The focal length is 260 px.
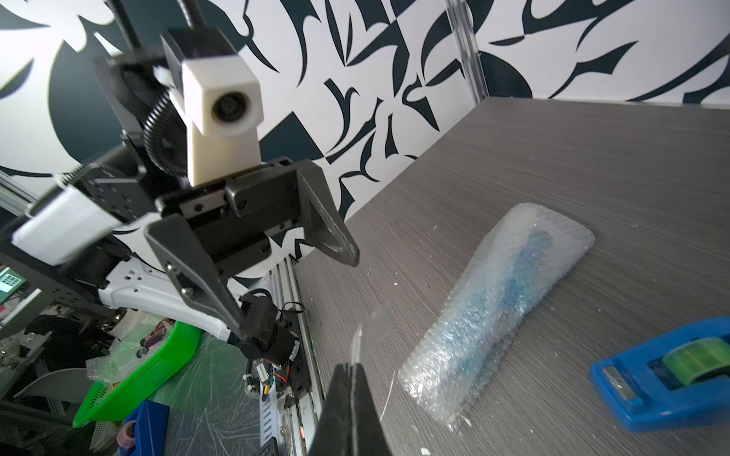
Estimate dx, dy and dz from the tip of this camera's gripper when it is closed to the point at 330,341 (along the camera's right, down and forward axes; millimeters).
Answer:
(-45, 154, 408)

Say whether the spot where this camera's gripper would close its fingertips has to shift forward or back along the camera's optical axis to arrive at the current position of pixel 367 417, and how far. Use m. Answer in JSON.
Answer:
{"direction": "back", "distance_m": 0.029}

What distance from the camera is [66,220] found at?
12.46 inches

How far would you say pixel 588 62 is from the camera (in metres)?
0.49

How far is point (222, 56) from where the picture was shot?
5.24 inches

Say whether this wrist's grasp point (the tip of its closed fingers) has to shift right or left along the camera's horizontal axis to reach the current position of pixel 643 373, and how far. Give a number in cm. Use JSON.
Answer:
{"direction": "right", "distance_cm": 24.9}

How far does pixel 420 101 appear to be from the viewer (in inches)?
28.22

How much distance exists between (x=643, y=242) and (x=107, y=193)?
0.62 m

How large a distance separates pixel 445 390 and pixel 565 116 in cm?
55.4

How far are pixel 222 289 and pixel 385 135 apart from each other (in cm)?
66.9

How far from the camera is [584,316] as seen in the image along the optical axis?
301 mm

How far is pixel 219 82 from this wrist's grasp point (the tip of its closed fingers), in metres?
0.14

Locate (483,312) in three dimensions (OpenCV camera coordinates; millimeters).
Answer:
(155, 91, 303)

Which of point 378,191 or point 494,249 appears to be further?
point 378,191

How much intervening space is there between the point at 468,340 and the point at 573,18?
0.58 meters

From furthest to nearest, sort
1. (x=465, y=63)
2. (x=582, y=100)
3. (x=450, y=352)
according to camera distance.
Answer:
(x=465, y=63) → (x=582, y=100) → (x=450, y=352)

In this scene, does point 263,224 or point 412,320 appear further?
point 412,320

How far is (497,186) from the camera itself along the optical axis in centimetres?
50.0

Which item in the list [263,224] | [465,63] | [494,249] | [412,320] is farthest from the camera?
[465,63]

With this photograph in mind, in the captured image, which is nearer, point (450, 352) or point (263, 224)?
point (263, 224)

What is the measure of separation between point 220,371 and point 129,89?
629 mm

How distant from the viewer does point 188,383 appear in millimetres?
677

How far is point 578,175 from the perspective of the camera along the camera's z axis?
0.42 metres

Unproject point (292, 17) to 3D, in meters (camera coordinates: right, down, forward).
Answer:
(-0.129, -0.429, 0.552)

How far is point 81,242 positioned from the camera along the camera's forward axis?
0.34 m

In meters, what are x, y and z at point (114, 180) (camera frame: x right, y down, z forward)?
(-0.232, -0.045, 0.248)

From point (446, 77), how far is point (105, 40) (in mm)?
763
